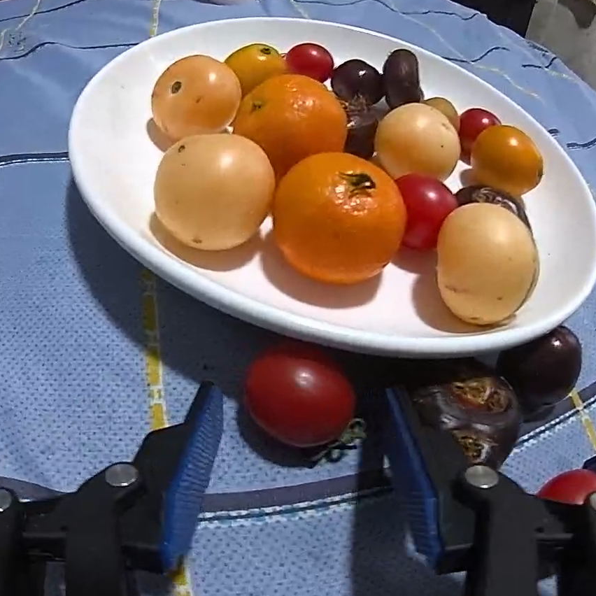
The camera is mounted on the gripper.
Counting items across the picture from one side, which side, right or left, should you count from for the red tomato at (299, 401) to be counted after the dark purple fruit at (545, 363)?
Options: left | right
Answer:
right
Hauling the red tomato at (299, 401) over to the brown chestnut-like fruit at (467, 415), which side of the red tomato at (299, 401) is the trailing side, left or right?
Options: right | left
Answer:
left
